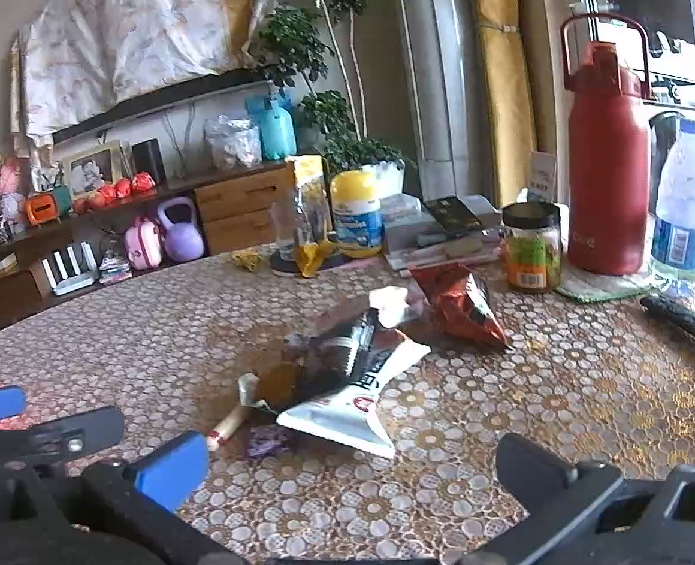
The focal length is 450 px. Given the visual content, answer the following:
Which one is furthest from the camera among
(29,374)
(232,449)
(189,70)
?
(189,70)

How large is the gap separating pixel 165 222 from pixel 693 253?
170.7 centimetres

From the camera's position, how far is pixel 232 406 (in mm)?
339

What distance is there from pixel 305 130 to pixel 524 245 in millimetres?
1478

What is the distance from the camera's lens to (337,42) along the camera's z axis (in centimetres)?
159.2

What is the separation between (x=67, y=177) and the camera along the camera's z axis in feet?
5.771

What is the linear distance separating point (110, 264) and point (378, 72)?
133.6 cm

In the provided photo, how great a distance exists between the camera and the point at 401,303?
35.6 centimetres

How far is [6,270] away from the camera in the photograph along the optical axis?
63.08 inches

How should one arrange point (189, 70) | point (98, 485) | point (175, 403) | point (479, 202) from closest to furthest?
point (98, 485) < point (175, 403) < point (479, 202) < point (189, 70)

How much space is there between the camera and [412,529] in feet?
0.698

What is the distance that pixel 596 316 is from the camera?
37.6 centimetres

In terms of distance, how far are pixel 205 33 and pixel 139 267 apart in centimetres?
99.2

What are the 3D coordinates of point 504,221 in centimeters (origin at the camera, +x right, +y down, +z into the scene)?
(15.7, -6.4, 43.3)

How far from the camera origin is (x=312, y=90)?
66.89 inches

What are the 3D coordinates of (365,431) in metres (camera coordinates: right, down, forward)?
(0.011, 0.089, 0.257)

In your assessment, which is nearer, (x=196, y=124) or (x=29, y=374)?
(x=29, y=374)

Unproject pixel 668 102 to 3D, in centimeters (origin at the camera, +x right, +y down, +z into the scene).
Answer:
(125.9, -76.6, 134.3)

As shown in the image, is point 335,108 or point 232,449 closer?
point 232,449

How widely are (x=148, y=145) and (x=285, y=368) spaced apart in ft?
5.733

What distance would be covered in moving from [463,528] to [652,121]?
5.841 feet

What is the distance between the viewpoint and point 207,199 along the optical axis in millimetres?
1607

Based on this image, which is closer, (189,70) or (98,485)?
(98,485)
